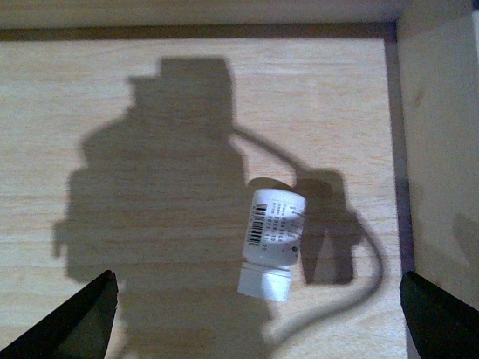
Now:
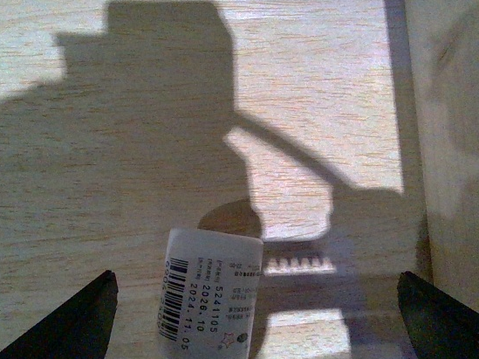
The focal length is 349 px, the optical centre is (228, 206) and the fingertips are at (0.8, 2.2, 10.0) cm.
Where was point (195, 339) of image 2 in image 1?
[269, 245]
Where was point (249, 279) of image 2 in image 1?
[299, 217]
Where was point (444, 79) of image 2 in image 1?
[417, 114]
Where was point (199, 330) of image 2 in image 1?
[272, 240]
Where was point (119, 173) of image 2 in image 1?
[220, 162]
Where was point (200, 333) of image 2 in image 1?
[272, 242]
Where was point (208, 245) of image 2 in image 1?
[278, 196]
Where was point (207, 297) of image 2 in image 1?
[277, 223]
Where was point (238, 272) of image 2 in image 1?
[294, 212]
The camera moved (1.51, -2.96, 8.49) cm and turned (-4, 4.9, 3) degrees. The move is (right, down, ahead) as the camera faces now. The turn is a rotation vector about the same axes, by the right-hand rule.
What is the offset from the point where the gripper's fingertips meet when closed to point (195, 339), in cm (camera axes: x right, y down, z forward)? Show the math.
Match in image 1: (269, 245)
Lens distortion: small
Without the rotation = (269, 245) rotated by (4, -4.9, -3) degrees = (240, 219)
Parallax in y = 219 - 339 = -120 px
Pixels from centre = 219 - 206 = 13 px
Depth = (focal length × move down - pixels from centre × move ahead) / parallax = (349 × (-2.96) - 13 × 8.49) / (-120) = (-1033.04 - 110.37) / (-120) = -1143.41 / (-120) = 9.5 cm
Right of the camera = (x - centre x) × depth / focal length = (195 - 228) × 9.5 / 349 = -0.9 cm
Down from the camera = (y - centre y) × depth / focal length = (339 - 206) × 9.5 / 349 = 3.6 cm
From the fingertips = (right, down, depth) - fingertips = (-0.9, 3.6, 9.5) - (0.8, 2.2, 10.0) = (-1.7, 1.4, -0.5) cm
Would the fingertips close on that exact spot? yes
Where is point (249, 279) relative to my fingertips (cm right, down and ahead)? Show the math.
Match in image 1: (299, 217)
Lens distortion: small
Without the rotation = (299, 217) rotated by (4, -4.9, -3) degrees = (268, 190)
Parallax in y = 190 - 279 = -89 px
Pixels from centre = 190 - 206 = -16 px
Depth = (focal length × move down - pixels from centre × move ahead) / parallax = (349 × (-2.96) - (-16) × 8.49) / (-89) = (-1033.04 - (-135.84)) / (-89) = -897.2 / (-89) = 10.1 cm
Right of the camera = (x - centre x) × depth / focal length = (249 - 228) × 10.1 / 349 = 0.6 cm
Down from the camera = (y - centre y) × depth / focal length = (279 - 206) × 10.1 / 349 = 2.1 cm
From the fingertips = (right, down, depth) - fingertips = (0.6, 2.1, 10.1) - (0.8, 2.2, 10.0) = (-0.2, -0.1, 0.1) cm
Would the fingertips close on that exact spot? yes
